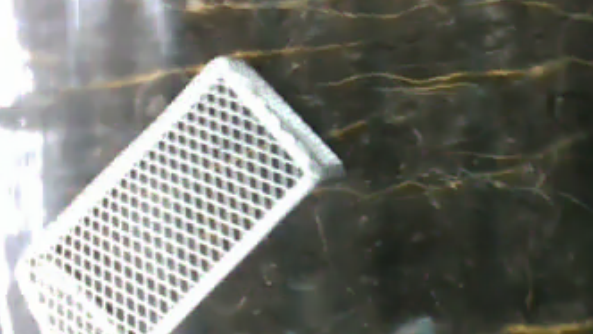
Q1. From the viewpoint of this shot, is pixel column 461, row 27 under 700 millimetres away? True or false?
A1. true

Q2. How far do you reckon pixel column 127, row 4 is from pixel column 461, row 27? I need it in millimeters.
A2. ~147 millimetres

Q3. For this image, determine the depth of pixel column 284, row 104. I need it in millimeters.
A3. ~340 millimetres

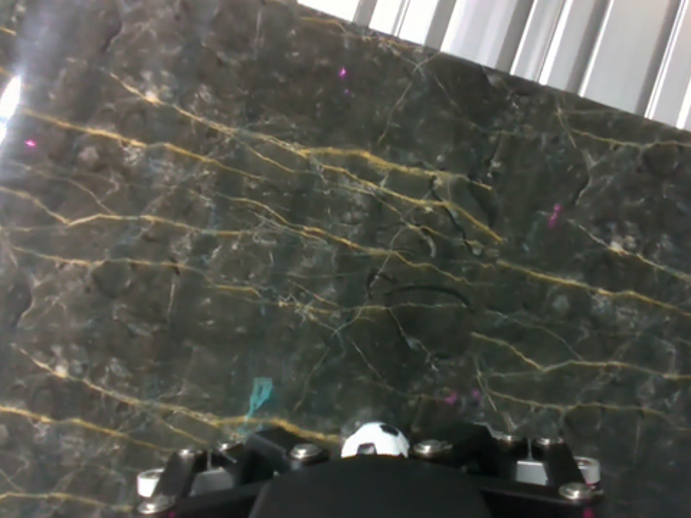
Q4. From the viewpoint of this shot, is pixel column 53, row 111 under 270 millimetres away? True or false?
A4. false

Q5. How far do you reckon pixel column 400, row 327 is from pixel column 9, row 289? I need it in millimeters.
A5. ~201 millimetres

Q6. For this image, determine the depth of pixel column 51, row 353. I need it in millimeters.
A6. ~342 millimetres

